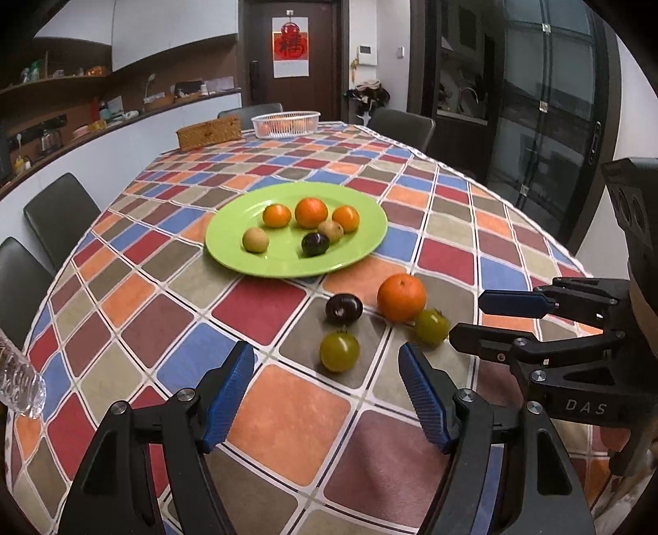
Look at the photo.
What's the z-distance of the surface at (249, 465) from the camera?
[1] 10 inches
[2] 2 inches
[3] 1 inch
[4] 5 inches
4
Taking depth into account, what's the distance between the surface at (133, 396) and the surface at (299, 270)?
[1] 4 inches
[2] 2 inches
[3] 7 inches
3
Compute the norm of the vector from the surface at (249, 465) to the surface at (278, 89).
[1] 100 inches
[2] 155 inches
1
